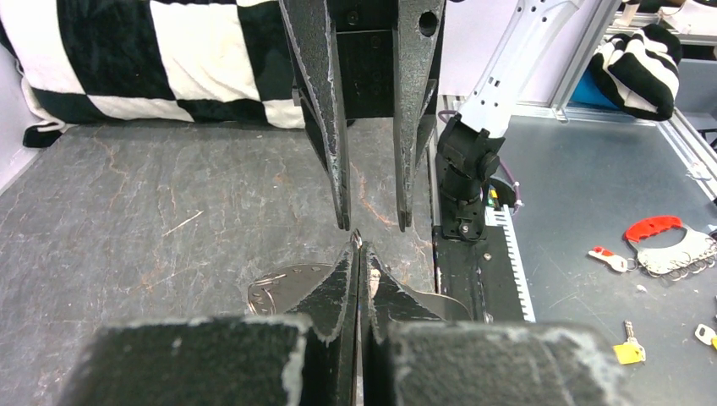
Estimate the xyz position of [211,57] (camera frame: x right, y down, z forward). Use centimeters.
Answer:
(-24.6, -23.6, 58.7)

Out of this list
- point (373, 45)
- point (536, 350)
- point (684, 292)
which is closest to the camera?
point (536, 350)

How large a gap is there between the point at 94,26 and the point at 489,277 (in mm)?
712

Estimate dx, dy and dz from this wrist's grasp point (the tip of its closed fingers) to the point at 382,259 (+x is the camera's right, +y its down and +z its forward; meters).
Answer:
(0.029, 0.063, 0.392)

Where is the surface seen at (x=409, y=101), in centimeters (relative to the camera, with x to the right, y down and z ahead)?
(1.8, -4.1, 14.7)

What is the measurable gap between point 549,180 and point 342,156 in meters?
0.62

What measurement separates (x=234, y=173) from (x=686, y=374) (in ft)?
2.32

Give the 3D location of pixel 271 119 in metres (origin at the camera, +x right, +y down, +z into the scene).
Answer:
(-0.173, -0.158, 0.684)

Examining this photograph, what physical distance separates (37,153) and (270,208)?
456mm

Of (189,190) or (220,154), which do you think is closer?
(189,190)

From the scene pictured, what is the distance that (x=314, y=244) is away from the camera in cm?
55.2

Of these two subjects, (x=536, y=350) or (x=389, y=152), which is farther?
(x=389, y=152)

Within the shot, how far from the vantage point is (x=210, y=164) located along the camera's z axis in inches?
25.88

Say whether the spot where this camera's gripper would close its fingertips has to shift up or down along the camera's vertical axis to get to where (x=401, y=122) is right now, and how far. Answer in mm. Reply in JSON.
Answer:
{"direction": "up", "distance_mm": 51}

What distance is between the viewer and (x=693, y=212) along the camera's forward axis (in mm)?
627

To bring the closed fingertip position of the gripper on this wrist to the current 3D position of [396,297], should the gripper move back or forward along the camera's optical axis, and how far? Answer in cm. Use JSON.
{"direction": "back", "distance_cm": 5.8}

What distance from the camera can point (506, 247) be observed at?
1.843ft

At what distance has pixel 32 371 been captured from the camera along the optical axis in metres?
0.42

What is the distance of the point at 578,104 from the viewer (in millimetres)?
820

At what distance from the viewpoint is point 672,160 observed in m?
0.72

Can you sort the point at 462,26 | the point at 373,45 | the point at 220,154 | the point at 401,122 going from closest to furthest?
the point at 401,122, the point at 373,45, the point at 220,154, the point at 462,26

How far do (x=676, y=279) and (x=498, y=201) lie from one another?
274 millimetres

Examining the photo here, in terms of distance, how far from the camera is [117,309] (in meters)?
0.47

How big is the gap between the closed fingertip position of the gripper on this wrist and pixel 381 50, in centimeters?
9.9

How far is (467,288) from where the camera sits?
0.51 metres

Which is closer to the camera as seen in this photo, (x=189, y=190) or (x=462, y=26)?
(x=189, y=190)

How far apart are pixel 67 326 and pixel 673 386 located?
749 millimetres
